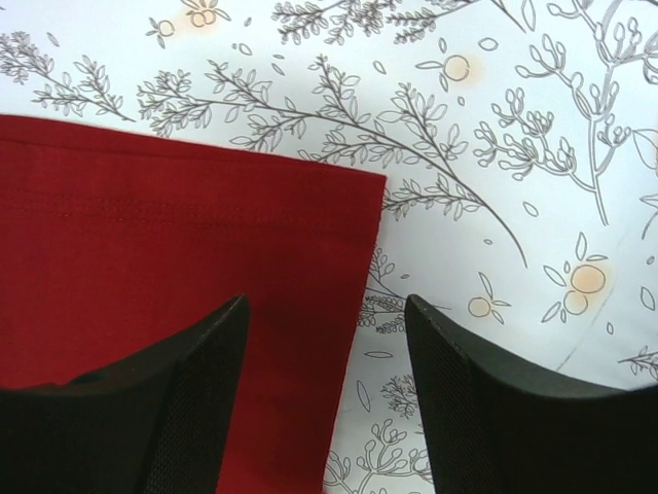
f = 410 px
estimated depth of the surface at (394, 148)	0.151 m
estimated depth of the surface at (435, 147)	0.150 m
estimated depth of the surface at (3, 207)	0.159 m
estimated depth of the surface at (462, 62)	0.146 m
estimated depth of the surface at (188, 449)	0.088 m
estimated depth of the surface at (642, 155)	0.147 m
